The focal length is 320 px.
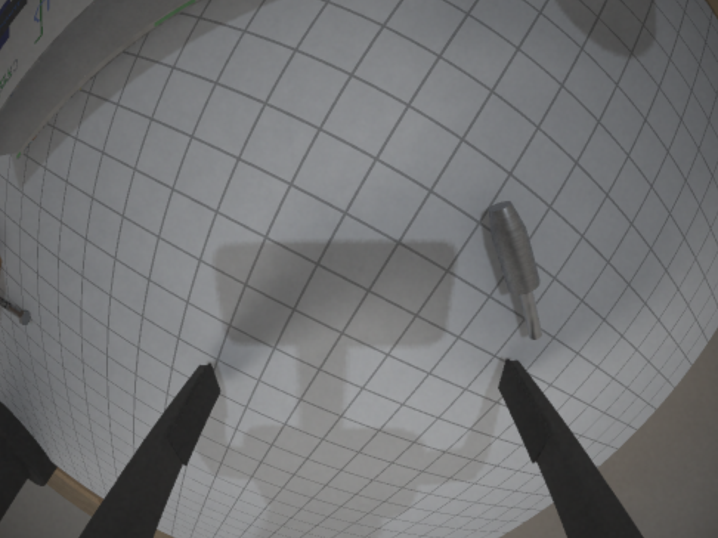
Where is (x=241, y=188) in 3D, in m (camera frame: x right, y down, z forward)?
(-0.029, -0.020, 0.074)

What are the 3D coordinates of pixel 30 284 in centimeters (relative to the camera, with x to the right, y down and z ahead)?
(-13.9, 0.3, 8.5)

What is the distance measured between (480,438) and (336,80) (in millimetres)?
123

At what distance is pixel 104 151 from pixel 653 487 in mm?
322

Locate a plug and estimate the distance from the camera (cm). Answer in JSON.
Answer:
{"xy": [516, 260], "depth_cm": 6.9}

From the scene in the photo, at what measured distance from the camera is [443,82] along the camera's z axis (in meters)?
0.06

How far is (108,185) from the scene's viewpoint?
7.3 centimetres

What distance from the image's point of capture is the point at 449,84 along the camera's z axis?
6.4 cm

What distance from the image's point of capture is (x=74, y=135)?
0.07 m

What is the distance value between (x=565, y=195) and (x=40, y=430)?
0.32 metres

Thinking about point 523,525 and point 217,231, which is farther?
point 523,525

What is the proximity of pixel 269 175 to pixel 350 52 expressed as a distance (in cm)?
3.5

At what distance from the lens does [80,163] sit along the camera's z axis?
70mm

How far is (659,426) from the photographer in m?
0.13

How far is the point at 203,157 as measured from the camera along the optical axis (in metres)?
0.07

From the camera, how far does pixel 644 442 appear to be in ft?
0.45

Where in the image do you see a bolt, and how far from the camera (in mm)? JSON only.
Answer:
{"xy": [14, 309], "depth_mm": 86}
